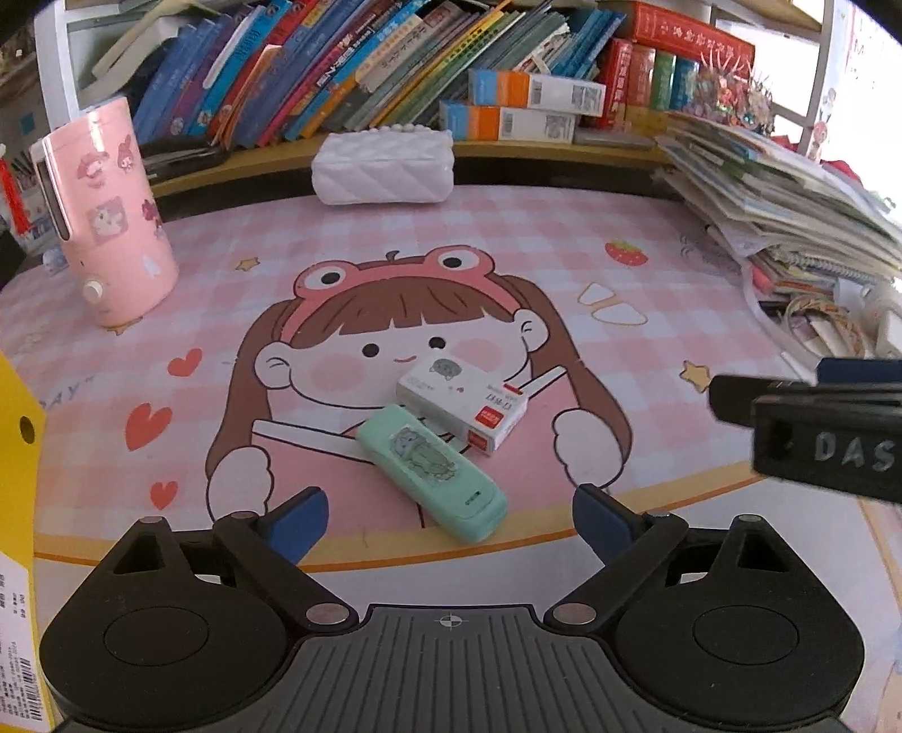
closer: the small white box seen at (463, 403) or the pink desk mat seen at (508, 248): The small white box.
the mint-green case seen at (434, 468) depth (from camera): 0.159 metres.
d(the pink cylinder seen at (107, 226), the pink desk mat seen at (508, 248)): 0.297 metres.
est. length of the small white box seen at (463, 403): 0.055 metres.
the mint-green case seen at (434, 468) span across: 0.027 metres.
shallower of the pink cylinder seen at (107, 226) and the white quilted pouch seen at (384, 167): The pink cylinder.
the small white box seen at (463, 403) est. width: 0.033 metres.
